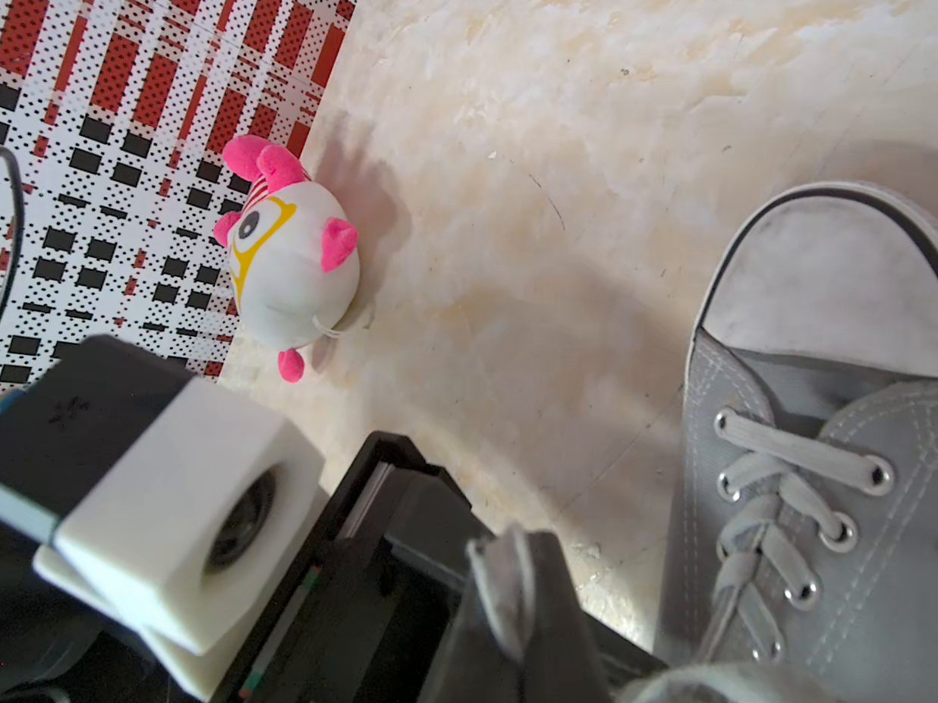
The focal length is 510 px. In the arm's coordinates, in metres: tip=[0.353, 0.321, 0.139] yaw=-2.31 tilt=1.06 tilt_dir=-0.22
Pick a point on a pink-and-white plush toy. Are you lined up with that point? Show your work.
Pink-and-white plush toy: pixel (294, 264)
Spot straight below the gripper: (703, 555)
Error right in the picture ≈ -0.261 m
Error up in the picture ≈ 0.162 m
Picture right, in the arm's axes = (cos(yaw), sin(yaw)) = (cos(-2.31), sin(-2.31)) = (-0.674, -0.739)
Picture up, in the arm's axes = (-sin(yaw), cos(yaw)) = (0.739, -0.674)
Move = error right * picture right + error up * picture up = -0.261 * (-0.674, -0.739) + 0.162 * (0.739, -0.674) = (0.296, 0.084) m
New position = tip + move = (0.353, 0.321) + (0.296, 0.084) = (0.649, 0.405) m
Length of the move = sqrt(0.296^2 + 0.084^2) = 0.308 m
Lined up (within 0.02 m)? 0.308 >= 0.02, so no
